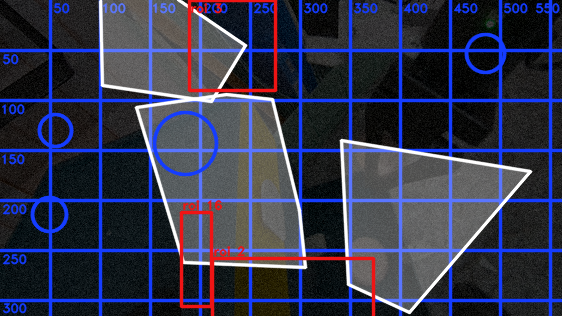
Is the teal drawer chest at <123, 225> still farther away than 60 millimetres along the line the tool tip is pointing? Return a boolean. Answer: true
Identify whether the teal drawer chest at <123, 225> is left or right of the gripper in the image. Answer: left
